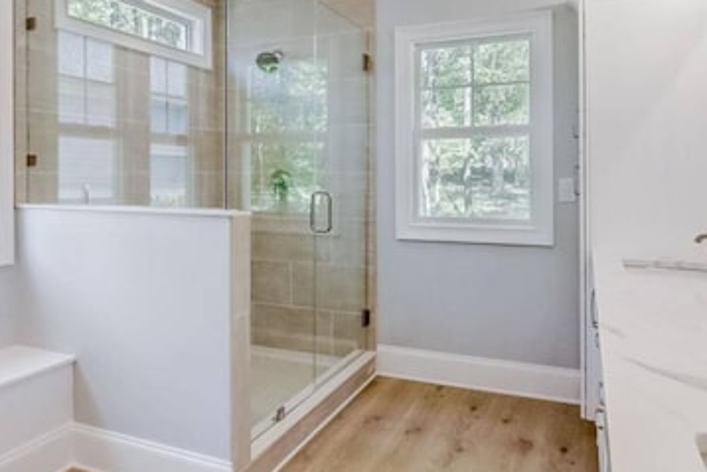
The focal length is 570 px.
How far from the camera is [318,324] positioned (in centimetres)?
341

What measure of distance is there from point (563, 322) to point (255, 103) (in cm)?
212

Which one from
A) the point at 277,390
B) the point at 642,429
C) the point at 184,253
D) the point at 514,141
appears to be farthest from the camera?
the point at 514,141

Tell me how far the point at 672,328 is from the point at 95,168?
2.60m

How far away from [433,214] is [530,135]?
0.72 metres

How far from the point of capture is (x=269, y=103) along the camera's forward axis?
323cm

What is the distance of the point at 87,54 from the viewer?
278cm

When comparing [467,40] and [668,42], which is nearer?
[668,42]

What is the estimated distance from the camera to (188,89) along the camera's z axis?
10.8 feet

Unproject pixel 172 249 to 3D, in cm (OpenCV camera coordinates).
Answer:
(-71, 5, 217)

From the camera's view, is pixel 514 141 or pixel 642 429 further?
pixel 514 141

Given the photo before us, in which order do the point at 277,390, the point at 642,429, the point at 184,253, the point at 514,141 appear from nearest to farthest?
the point at 642,429, the point at 184,253, the point at 277,390, the point at 514,141

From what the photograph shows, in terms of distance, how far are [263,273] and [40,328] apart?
3.99 feet

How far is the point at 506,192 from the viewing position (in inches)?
133

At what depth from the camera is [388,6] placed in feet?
11.4

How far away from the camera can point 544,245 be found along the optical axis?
3317 mm

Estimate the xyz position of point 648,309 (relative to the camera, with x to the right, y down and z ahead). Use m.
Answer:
(0.74, 0.18, 1.55)

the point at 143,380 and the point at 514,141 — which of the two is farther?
the point at 514,141

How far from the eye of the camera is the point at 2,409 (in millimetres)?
2103

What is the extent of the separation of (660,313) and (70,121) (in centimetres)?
263

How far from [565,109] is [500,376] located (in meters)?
1.55

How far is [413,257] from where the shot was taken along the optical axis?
3.57m

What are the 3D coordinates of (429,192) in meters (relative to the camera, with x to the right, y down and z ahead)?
(0.45, -0.28, 3.54)
